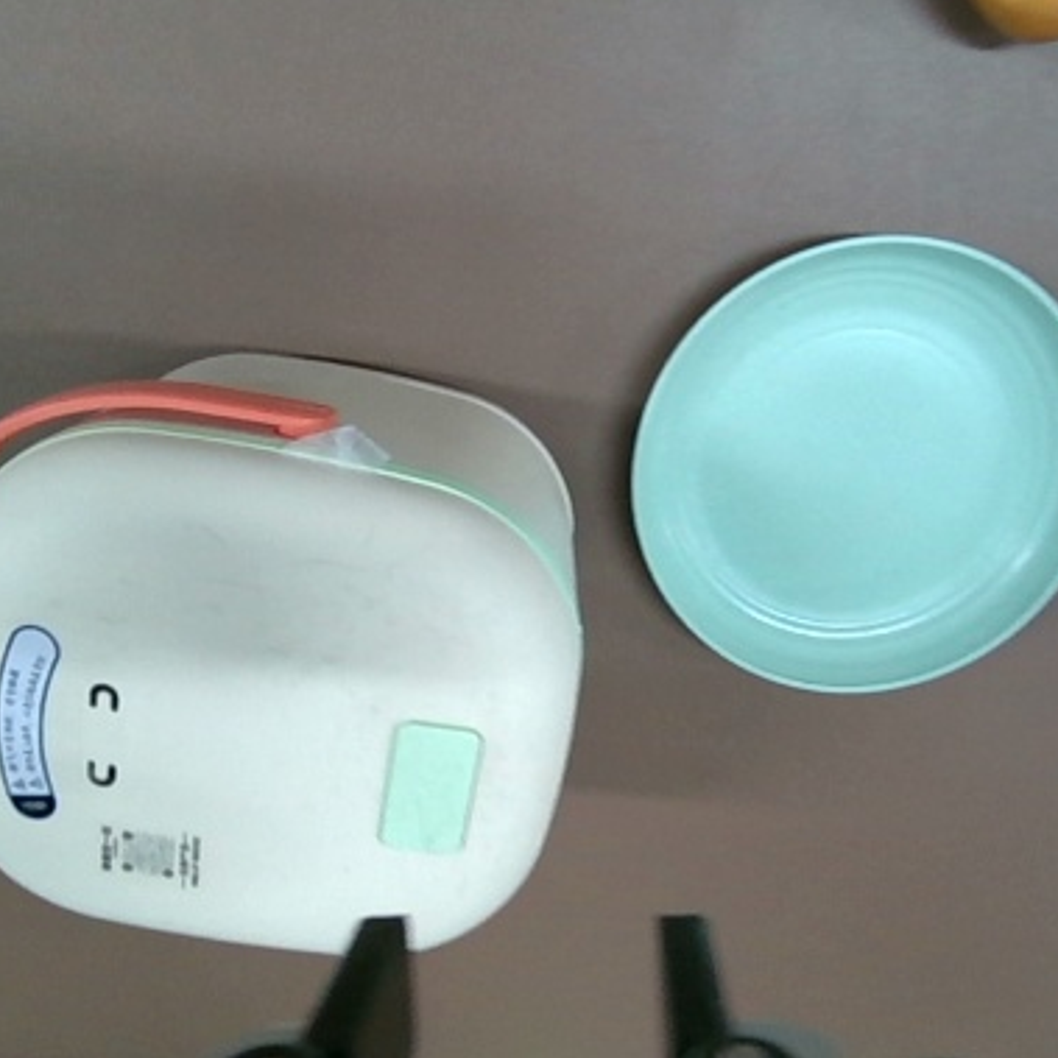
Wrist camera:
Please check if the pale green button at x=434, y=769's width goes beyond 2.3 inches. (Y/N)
N
